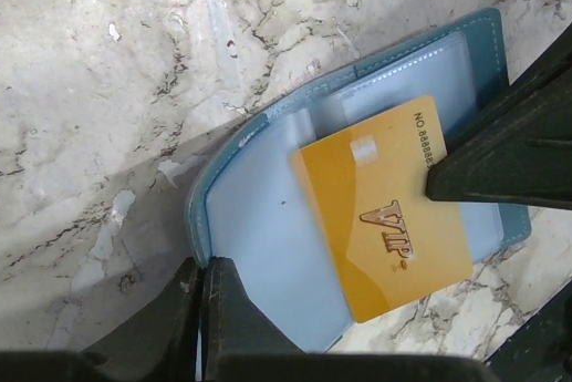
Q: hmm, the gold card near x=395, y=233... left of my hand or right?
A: right
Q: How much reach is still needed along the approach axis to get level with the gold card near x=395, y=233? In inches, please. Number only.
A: 1.1
